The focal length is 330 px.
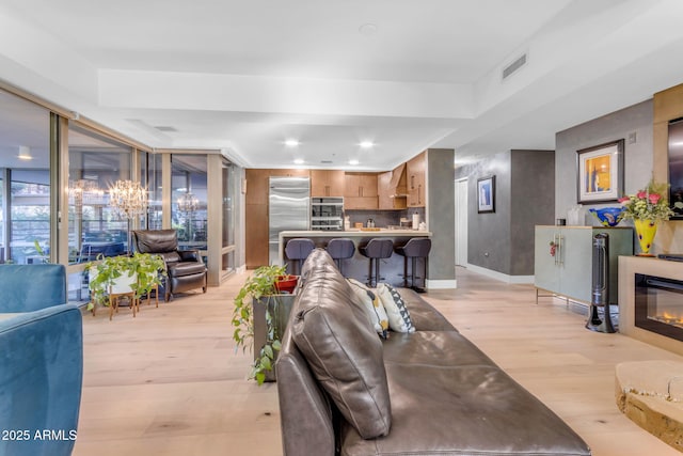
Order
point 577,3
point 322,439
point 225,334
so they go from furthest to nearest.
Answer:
point 225,334
point 577,3
point 322,439

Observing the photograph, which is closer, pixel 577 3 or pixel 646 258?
pixel 577 3

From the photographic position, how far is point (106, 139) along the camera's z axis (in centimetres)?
461

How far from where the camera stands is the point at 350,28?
104 inches

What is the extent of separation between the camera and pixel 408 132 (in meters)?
4.93

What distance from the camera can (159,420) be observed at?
6.32 feet

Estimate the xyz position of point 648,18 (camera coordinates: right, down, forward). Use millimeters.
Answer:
(1849, -1261, 1991)

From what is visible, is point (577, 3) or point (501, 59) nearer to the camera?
point (577, 3)

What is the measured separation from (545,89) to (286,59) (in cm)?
239

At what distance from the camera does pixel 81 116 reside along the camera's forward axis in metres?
3.85

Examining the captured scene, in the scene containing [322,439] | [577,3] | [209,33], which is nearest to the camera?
[322,439]

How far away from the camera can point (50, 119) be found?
3.60m

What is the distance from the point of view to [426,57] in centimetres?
311

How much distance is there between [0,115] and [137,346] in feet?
8.10

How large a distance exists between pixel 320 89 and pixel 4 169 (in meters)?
3.13

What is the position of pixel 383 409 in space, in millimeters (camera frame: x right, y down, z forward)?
(135, 582, 1061)

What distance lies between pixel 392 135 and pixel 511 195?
2.56m

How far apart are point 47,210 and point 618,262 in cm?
613

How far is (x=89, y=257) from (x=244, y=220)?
3.51 meters

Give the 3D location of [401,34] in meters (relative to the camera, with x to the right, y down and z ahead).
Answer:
(0.50, -1.60, 2.73)

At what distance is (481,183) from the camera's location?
6.82 meters

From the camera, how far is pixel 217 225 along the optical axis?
5.79 meters
